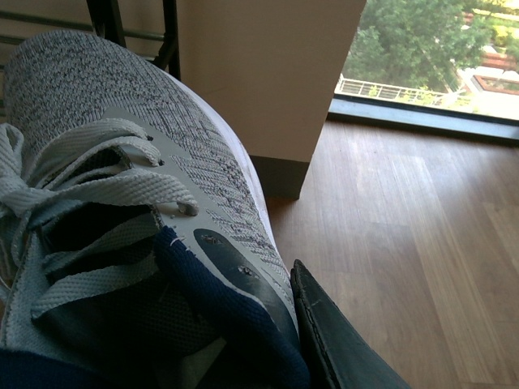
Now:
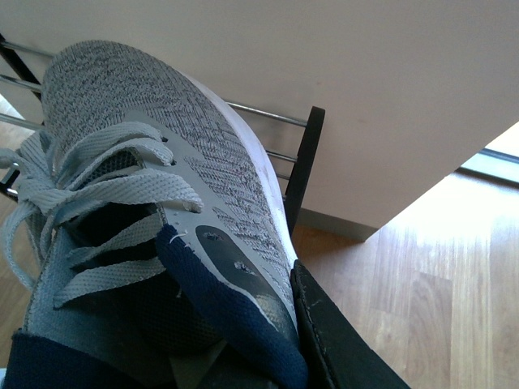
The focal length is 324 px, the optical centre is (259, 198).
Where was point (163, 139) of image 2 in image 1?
moved
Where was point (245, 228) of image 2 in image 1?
moved
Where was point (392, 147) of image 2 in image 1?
hidden
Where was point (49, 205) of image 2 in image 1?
moved
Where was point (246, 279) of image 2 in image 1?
on the gripper
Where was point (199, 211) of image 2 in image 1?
moved
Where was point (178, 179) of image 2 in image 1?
moved
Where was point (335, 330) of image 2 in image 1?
on the gripper
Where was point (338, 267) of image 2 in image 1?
hidden
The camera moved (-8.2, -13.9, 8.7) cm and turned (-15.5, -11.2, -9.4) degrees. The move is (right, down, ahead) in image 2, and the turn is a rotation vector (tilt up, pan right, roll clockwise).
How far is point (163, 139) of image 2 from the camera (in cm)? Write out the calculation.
In image 1: it moved, so can't triangulate
Depth ≈ 11.6 cm
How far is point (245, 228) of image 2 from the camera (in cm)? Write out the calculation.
In image 1: it moved, so can't triangulate
Depth ≈ 9.1 cm
